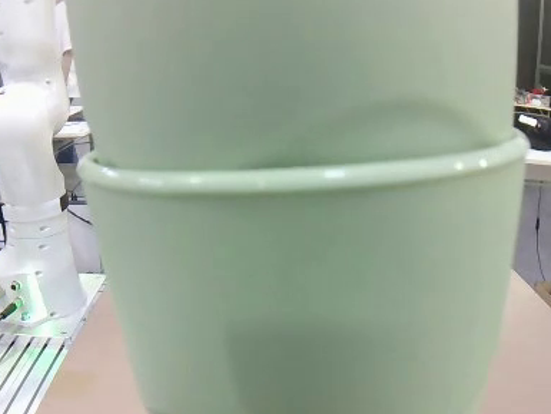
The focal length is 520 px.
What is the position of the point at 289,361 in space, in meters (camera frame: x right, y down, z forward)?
(0.002, 0.020, 0.064)

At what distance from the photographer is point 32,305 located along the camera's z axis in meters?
0.788

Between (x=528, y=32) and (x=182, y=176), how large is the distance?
6.769 m

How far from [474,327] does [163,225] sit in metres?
0.046

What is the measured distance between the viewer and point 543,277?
2.614 m

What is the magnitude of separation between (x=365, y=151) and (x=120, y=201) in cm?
3.2

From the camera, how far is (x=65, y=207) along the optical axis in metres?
0.820

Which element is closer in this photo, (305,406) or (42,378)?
(305,406)

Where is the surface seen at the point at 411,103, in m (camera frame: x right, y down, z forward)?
(0.015, -0.012, 0.057)

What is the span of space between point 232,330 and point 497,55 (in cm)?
5.0

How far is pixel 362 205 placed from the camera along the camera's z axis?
0.057 m

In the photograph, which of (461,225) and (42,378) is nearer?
(461,225)

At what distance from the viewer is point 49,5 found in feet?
2.300

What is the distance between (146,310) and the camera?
70mm

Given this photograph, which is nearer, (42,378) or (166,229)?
(166,229)

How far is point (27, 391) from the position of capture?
0.639 meters

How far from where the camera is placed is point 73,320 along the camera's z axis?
0.818 meters

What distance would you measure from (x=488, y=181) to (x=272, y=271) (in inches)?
1.17

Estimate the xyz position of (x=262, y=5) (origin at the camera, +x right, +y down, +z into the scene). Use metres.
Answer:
(-0.001, -0.022, 0.053)

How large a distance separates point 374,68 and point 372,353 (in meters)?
0.036

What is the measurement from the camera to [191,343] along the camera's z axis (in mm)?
68
